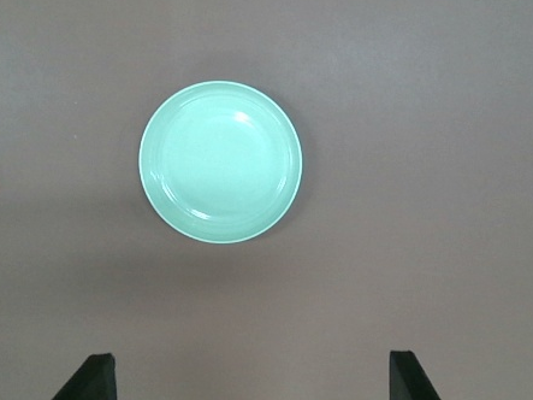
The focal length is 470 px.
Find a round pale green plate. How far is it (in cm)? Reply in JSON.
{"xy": [220, 153], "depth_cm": 58.5}
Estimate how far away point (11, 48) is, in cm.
56.8
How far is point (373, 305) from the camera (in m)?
0.618
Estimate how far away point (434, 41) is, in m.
0.569
